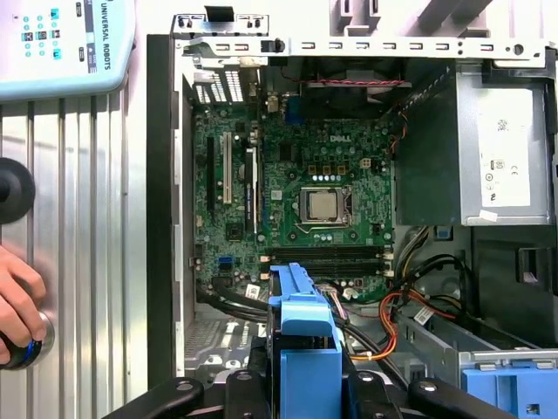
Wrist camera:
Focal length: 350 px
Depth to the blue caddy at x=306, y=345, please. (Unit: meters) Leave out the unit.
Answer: 0.118
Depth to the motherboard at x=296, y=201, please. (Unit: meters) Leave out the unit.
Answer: 0.424
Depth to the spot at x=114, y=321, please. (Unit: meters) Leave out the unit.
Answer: 0.432
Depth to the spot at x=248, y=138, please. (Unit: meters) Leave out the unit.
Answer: 0.418
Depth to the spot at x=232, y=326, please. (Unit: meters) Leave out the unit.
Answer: 0.390
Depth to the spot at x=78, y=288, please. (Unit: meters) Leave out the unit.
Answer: 0.434
